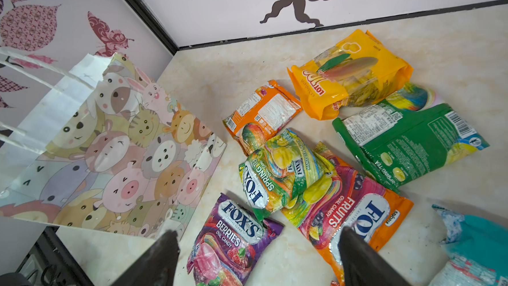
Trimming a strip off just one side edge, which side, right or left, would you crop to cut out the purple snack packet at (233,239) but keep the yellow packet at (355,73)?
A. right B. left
B

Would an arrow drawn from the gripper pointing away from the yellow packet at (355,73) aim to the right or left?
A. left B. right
A

